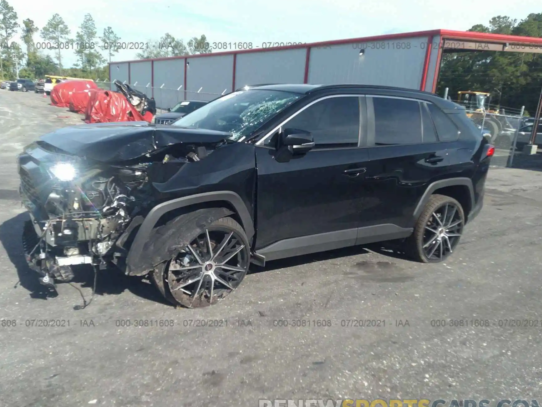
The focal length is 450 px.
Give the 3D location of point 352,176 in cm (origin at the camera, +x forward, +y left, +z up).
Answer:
(447, -81, 26)

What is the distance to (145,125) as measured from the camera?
14.5ft

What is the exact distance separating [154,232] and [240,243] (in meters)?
0.78

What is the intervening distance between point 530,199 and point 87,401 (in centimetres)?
1007

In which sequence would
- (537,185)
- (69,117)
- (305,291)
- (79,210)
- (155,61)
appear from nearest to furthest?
(79,210), (305,291), (537,185), (69,117), (155,61)

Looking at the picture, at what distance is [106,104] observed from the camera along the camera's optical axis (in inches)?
771

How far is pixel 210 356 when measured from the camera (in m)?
3.29

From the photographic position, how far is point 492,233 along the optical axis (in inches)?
278

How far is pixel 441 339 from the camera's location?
379 centimetres

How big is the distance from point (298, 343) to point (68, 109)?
2930 centimetres

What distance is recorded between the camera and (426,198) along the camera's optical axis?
5.12m

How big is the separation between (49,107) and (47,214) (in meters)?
30.5

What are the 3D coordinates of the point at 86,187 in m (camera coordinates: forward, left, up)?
(3.56, 1.46, 0.13)

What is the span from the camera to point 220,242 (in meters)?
3.96

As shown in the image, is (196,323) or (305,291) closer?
(196,323)

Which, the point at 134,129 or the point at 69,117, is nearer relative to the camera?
the point at 134,129

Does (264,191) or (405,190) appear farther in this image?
(405,190)

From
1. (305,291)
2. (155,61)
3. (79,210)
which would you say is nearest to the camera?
(79,210)

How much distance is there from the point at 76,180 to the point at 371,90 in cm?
306

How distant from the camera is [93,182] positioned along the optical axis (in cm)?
358

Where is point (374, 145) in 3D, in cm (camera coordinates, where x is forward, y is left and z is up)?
(466, -106, 60)

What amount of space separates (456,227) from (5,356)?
194 inches

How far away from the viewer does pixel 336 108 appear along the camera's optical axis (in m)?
4.50
